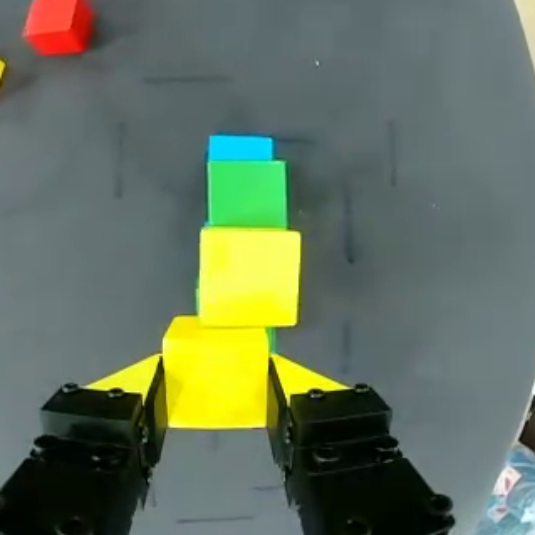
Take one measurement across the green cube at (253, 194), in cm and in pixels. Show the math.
Real span ≈ 3.0 cm
Edges: (208, 194), (285, 194)
Span in pixels = 285 - 208 = 77 px
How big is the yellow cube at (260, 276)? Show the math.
Real span ≈ 3.0 cm
Edges: (200, 276), (299, 276)
Span in pixels = 299 - 200 = 99 px
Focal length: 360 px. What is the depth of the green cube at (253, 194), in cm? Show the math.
Depth = focal length * real span / span in pixels = 360 * 3.0 / 77 = 14.0 cm
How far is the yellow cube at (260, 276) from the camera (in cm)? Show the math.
Depth = focal length * real span / span in pixels = 360 * 3.0 / 99 = 10.9 cm
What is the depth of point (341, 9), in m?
0.194
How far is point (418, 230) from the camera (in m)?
0.202
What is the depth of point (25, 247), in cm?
18.5
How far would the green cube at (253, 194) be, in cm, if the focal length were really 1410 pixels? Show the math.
Depth = focal length * real span / span in pixels = 1410 * 3.0 / 77 = 54.9 cm
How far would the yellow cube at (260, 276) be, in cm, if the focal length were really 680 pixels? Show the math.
Depth = focal length * real span / span in pixels = 680 * 3.0 / 99 = 20.6 cm
